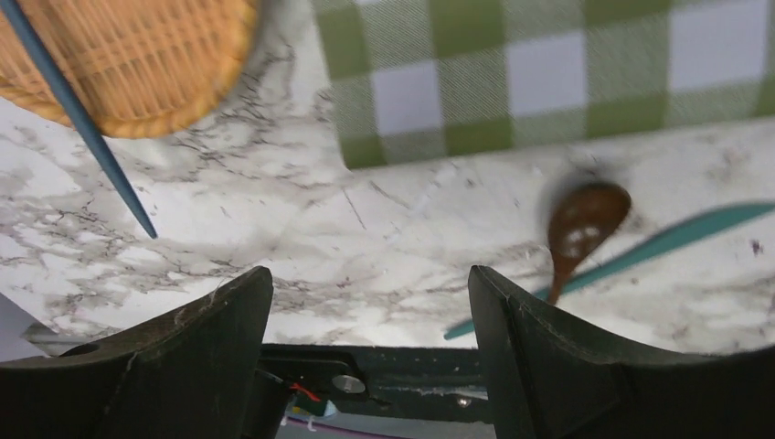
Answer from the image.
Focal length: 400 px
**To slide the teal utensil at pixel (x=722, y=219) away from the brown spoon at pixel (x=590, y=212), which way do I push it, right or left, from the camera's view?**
Right

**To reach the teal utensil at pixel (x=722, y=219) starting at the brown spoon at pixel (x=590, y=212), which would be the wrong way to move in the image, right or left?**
Left

